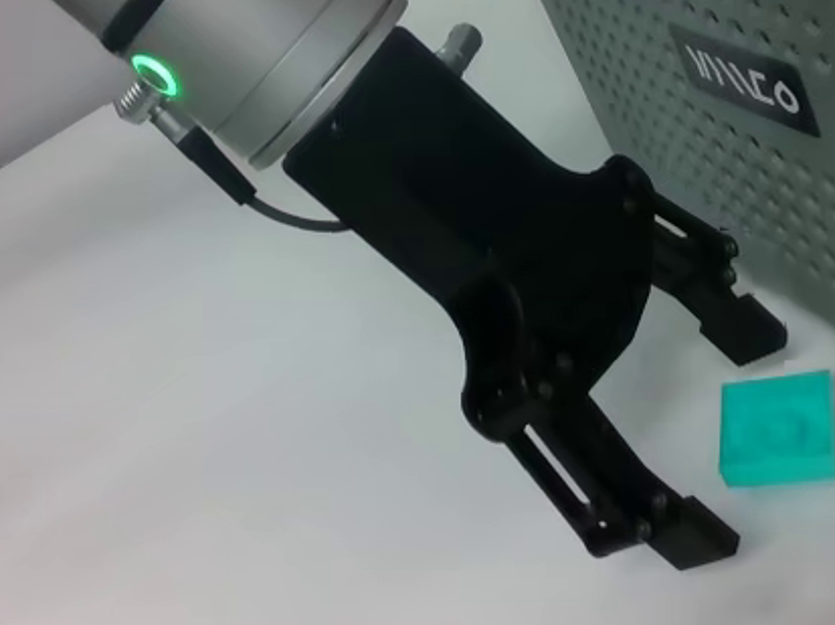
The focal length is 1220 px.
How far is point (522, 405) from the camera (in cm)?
29.1
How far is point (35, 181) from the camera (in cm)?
70.9
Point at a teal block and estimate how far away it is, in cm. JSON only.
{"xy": [779, 431], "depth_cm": 34.0}
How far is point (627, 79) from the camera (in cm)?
39.4
